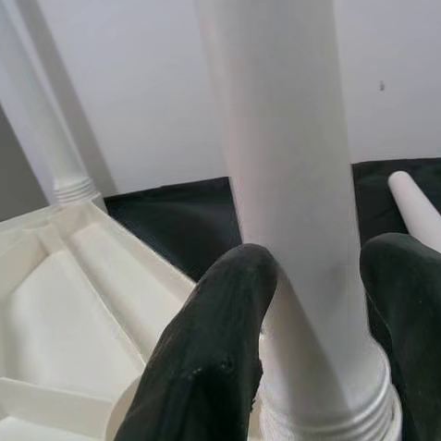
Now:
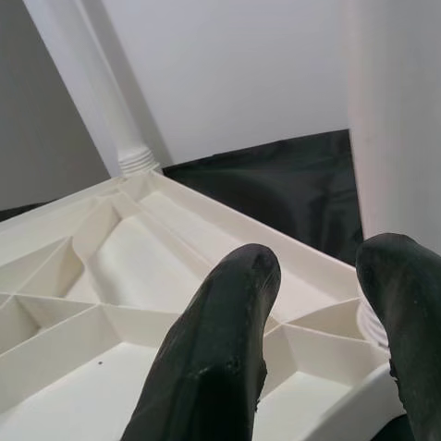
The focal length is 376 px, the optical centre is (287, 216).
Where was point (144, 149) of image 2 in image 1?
[83, 178]
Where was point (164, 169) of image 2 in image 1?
[105, 199]
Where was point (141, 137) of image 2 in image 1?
[82, 164]
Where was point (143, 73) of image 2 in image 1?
[88, 98]
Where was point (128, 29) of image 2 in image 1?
[73, 52]
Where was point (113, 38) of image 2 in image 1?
[56, 60]
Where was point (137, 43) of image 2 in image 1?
[82, 67]
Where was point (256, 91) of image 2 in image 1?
[207, 124]
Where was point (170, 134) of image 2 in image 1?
[115, 163]
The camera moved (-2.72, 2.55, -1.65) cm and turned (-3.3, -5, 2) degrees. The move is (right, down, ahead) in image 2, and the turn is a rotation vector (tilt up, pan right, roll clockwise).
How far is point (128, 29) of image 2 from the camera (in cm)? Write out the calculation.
Match in image 1: (73, 52)
Lens distortion: small
Corrected for the turn = (73, 52) rotated by (3.3, 5, -2) degrees = (104, 41)
Shift in x = 104 - 128 = -24 px
Pixels from centre = 104 - 287 = -183 px
Depth = (focal length × move right - pixels from centre × move ahead) / shift = (376 × (-2.72) - (-183) × (-1.65)) / (-24) = (-1022.72 - 301.95) / (-24) = -1324.67 / (-24) = 55.2 cm
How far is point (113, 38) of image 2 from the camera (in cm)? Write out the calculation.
Match in image 1: (56, 60)
Lens distortion: small
Corrected for the turn = (56, 60) rotated by (3.3, 5, -2) degrees = (89, 50)
Shift in x = 89 - 113 = -24 px
Pixels from centre = 89 - 287 = -198 px
Depth = (focal length × move right - pixels from centre × move ahead) / shift = (376 × (-2.72) - (-198) × (-1.65)) / (-24) = (-1022.72 - 326.7) / (-24) = -1349.42 / (-24) = 56.2 cm
